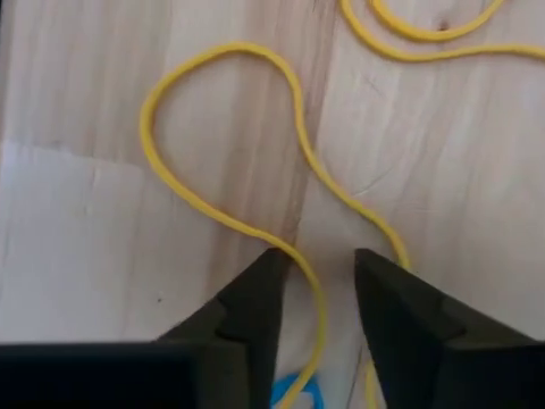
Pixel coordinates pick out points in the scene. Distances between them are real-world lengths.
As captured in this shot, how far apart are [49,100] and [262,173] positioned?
0.176ft

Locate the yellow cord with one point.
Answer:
[147,118]

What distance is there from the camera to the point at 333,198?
0.298 feet

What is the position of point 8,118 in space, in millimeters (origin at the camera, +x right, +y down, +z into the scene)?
(-63, -21, 90)

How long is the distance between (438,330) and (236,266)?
0.163 ft

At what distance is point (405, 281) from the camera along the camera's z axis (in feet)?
0.26

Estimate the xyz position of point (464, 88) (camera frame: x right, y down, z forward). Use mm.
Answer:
(47, -28, 87)

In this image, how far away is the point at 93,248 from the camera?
9.1 centimetres

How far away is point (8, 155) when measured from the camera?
91 millimetres

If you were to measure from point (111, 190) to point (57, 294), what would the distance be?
0.03m

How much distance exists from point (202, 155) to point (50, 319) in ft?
0.18

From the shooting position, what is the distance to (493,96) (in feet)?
0.28

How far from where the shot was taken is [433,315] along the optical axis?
0.215 ft

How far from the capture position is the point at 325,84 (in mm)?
87

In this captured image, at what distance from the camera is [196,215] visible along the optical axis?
0.293 feet
